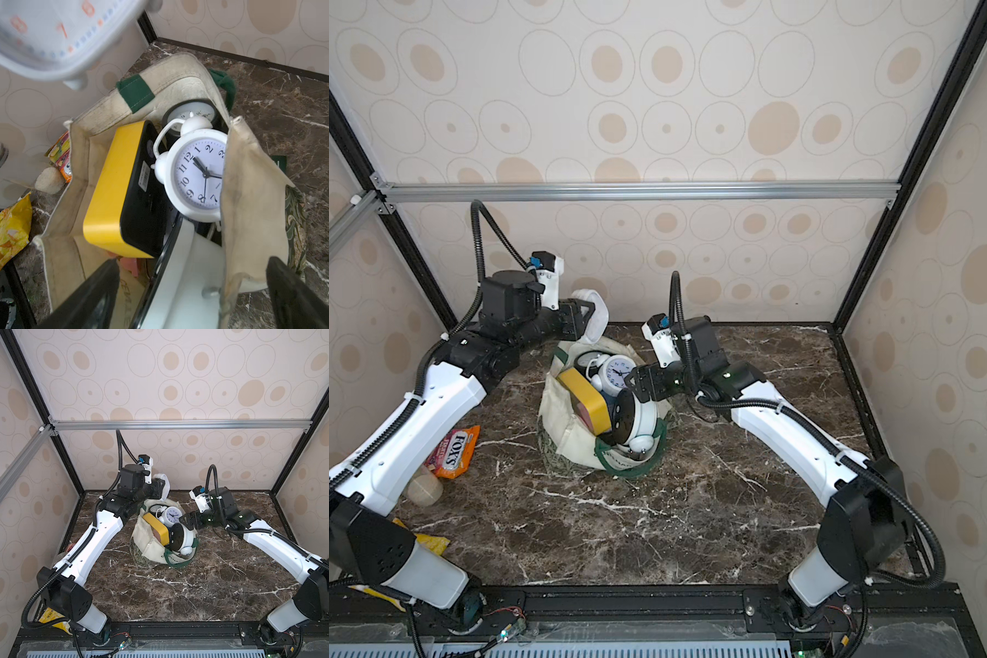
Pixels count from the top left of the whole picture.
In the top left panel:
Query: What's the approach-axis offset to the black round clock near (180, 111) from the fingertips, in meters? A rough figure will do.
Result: For the fingertips to be even with the black round clock near (180, 111), the arm must advance 0.21 meters.
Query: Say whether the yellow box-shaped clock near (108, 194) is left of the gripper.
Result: Yes.
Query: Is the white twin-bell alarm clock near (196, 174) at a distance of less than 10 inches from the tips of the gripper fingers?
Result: Yes.
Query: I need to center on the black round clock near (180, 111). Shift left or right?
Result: The lateral correction needed for the black round clock near (180, 111) is to the left.
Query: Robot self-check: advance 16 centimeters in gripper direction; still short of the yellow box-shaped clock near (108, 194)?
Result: No.
